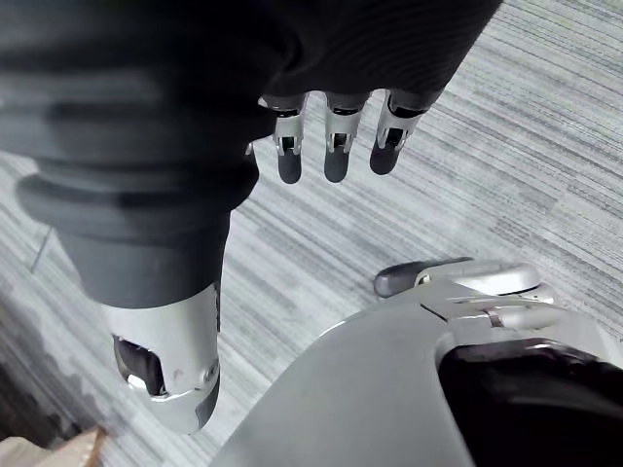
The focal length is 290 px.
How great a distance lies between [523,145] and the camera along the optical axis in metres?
0.54

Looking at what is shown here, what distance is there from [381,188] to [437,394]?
20.58 inches

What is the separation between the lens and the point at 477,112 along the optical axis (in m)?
0.56

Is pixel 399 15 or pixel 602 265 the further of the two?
pixel 602 265

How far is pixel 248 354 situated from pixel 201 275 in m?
0.62

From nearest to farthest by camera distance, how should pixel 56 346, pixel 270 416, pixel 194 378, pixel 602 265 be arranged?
pixel 194 378, pixel 270 416, pixel 602 265, pixel 56 346

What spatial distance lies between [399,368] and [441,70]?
10.5cm

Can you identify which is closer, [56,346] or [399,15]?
[399,15]

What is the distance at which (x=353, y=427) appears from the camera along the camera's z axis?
0.298 ft

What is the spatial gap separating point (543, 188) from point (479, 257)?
16.5 cm

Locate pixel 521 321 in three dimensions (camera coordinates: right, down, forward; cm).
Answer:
(13.4, 4.7, 18.2)

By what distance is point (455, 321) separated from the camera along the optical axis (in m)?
0.17

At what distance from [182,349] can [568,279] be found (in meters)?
0.66

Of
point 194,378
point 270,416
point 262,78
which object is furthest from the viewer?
point 270,416

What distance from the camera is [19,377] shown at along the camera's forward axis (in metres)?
0.80

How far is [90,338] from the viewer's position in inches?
29.18

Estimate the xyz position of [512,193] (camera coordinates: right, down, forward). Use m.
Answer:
(0.379, -0.095, 0.537)

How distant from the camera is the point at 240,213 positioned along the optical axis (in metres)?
0.66

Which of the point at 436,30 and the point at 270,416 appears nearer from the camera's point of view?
the point at 436,30

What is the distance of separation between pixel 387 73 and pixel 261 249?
575mm

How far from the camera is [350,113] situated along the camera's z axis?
0.15 metres

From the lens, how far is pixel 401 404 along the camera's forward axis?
101 mm

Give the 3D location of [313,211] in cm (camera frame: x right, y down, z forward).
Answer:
(2.0, -7.0, 61.6)
